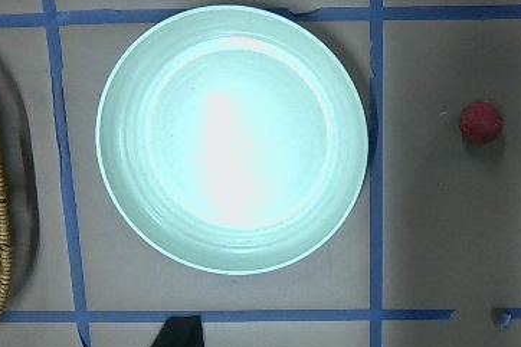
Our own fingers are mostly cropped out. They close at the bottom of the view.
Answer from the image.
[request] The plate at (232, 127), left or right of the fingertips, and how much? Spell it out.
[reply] Eleven centimetres to the left
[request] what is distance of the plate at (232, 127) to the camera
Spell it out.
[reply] Fifty centimetres
